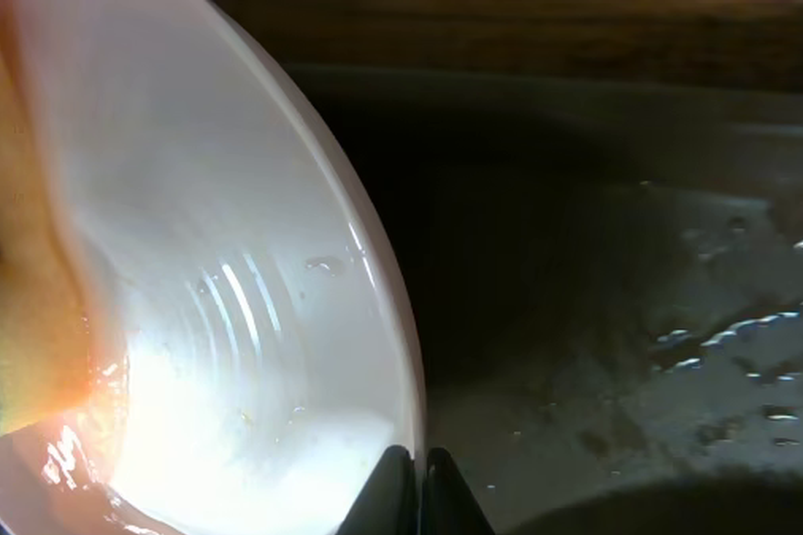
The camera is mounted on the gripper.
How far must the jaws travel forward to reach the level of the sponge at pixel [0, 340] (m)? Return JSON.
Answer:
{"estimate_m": 0.048}
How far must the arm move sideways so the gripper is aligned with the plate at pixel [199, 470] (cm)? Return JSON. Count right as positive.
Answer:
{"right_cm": -6.3}
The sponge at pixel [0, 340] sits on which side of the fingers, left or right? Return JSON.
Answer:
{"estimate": "left"}
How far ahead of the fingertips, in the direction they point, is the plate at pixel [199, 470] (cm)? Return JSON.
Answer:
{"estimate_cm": 4.2}
